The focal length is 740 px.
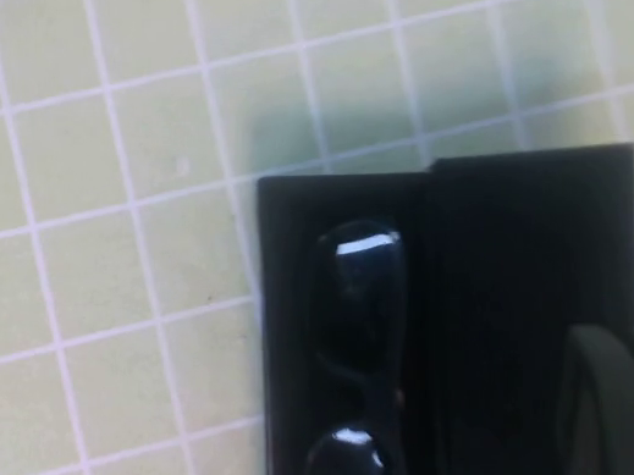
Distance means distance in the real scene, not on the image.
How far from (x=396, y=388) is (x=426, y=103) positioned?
4.96 inches

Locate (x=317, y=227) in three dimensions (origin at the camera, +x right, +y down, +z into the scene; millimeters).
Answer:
(0, -4, 269)

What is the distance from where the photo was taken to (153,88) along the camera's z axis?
0.308m

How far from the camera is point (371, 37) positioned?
0.318 metres

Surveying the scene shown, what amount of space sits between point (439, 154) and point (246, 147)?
0.268ft

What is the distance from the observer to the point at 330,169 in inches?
12.20

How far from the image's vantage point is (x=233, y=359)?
11.83 inches

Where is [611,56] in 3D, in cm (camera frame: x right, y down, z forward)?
(13.0, -8.0, 32.5)

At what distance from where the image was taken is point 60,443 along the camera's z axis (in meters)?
0.297

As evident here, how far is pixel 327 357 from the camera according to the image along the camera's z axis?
0.267m

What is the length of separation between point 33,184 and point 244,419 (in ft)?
0.413

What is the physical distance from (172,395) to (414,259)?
0.113 metres

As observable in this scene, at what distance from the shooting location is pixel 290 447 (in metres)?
0.270

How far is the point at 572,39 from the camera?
1.067 ft
